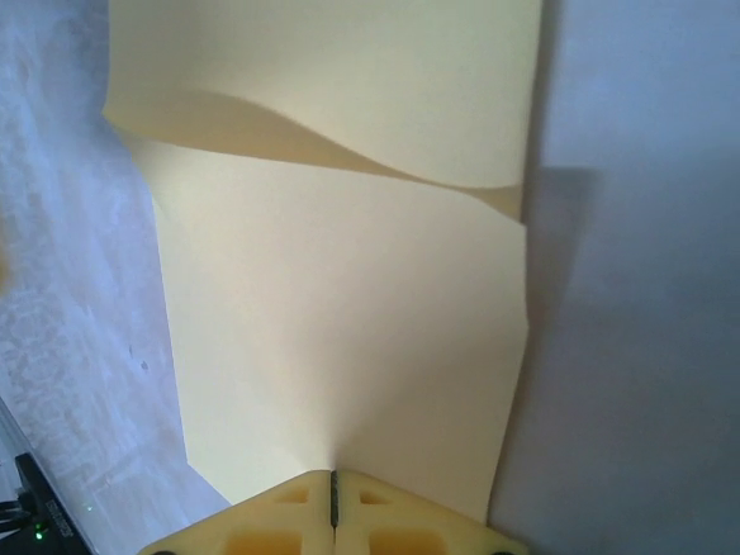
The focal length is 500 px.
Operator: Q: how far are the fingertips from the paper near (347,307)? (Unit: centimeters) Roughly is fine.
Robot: 4
